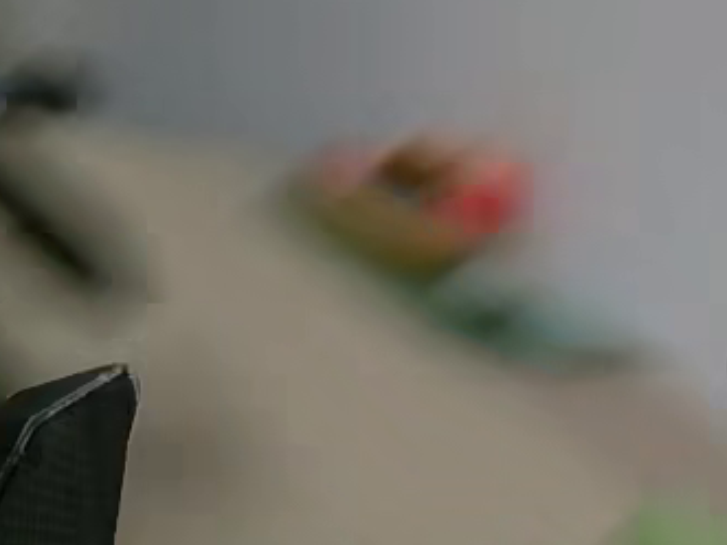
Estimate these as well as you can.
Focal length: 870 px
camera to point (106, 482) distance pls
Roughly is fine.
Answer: 9 cm
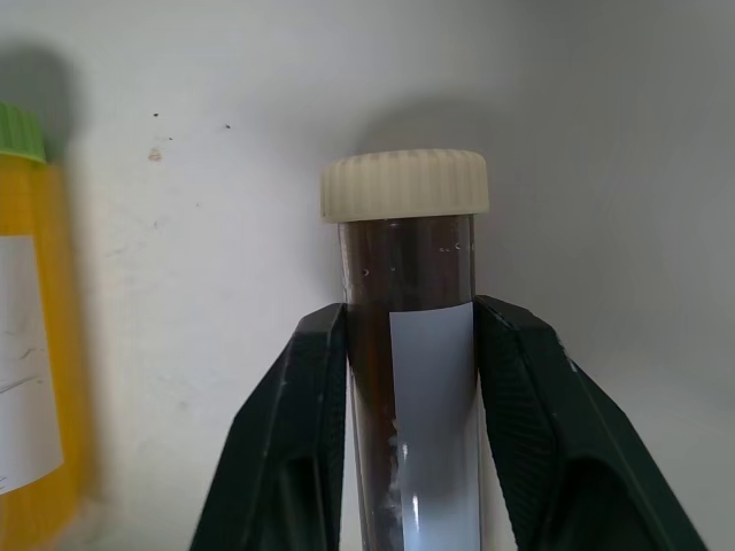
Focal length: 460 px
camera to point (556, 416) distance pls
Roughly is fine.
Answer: 6 cm
